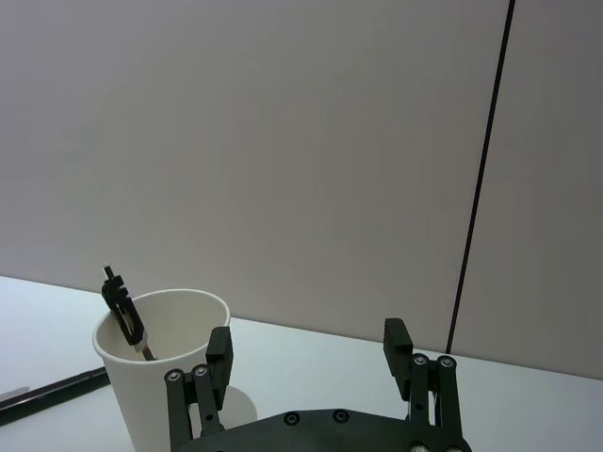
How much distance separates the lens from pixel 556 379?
370 millimetres

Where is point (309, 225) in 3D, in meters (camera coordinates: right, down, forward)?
(0.011, -0.001, 0.397)

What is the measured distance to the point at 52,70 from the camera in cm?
41.1

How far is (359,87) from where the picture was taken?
32.9 centimetres

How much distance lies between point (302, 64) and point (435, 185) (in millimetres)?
165

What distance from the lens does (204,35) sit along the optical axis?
35.0 cm

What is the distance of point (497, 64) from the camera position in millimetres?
293

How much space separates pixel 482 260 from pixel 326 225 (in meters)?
0.16

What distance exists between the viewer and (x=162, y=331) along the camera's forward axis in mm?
291

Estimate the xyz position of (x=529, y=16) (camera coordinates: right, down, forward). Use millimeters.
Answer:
(172, -157, 275)

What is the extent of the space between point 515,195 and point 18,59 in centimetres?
54.3

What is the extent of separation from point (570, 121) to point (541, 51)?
0.200ft

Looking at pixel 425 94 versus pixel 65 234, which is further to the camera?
pixel 65 234

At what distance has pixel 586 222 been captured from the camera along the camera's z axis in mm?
319

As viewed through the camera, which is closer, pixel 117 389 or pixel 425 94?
pixel 117 389

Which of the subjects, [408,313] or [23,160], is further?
[23,160]

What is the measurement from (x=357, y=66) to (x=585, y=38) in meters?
0.17

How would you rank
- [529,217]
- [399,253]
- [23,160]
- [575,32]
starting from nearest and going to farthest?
[575,32], [529,217], [399,253], [23,160]

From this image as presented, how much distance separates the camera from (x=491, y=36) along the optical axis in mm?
287

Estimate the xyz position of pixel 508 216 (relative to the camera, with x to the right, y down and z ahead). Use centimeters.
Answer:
(19.0, -0.9, 33.6)

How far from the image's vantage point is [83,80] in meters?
0.41

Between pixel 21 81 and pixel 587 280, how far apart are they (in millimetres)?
633

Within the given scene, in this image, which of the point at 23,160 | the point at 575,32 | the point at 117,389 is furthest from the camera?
the point at 23,160
